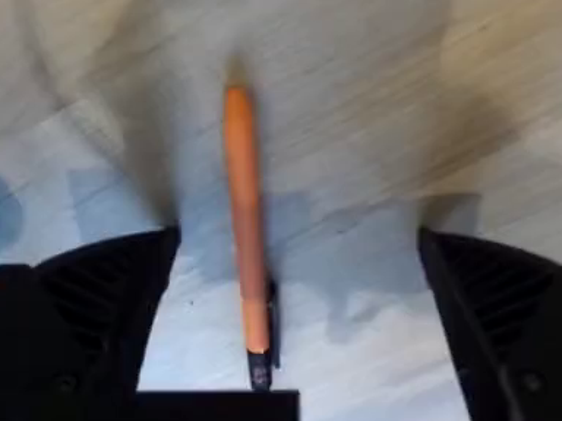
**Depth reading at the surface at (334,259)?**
roughly 22 centimeters

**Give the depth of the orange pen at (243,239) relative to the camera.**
roughly 20 centimeters

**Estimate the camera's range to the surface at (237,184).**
roughly 19 centimeters

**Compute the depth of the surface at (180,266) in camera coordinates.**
roughly 22 centimeters

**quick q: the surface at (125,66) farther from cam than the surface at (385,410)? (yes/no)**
no

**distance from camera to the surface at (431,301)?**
roughly 23 centimeters

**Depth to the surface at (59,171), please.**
roughly 20 centimeters

